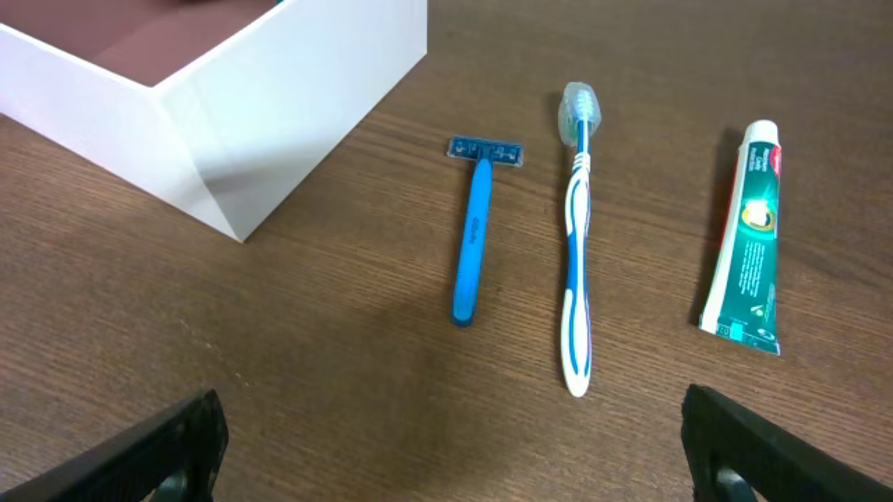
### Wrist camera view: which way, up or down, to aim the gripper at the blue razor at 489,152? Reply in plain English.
Shift up, then it points at the blue razor at 489,152.

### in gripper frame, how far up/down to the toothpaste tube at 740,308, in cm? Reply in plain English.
The up/down move of the end effector in its own frame that lines it up with the toothpaste tube at 740,308 is 4.1 cm down.

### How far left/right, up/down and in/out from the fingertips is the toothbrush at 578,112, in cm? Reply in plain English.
Roughly 7.8 cm right, 3.5 cm up and 20.1 cm forward.

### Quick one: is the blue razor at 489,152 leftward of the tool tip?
no

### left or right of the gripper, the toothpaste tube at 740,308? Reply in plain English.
Right, no doubt.

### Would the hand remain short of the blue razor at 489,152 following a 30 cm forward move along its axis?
no

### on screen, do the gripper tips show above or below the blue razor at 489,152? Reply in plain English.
In the frame, the gripper tips are below the blue razor at 489,152.

